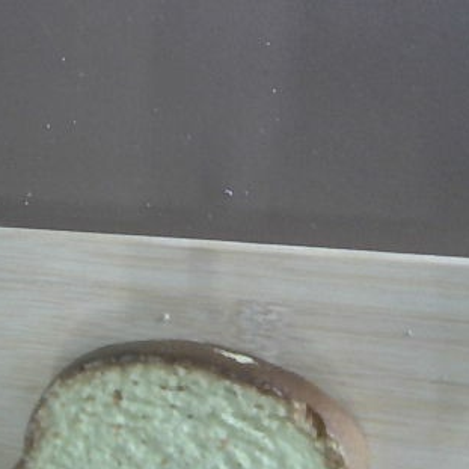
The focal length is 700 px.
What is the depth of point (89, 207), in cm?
25.7
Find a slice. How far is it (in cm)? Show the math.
Pixel: (168, 429)
Opposite edges: (27, 429), (358, 429)
Size in pixels = 358 - 27 = 331 px
Actual size ~ 10.2 cm
Depth = focal length * actual size / size in pixels = 700 * 10.2 / 331 = 21.6 cm
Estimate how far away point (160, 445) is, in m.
0.208
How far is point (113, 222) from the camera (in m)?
0.254
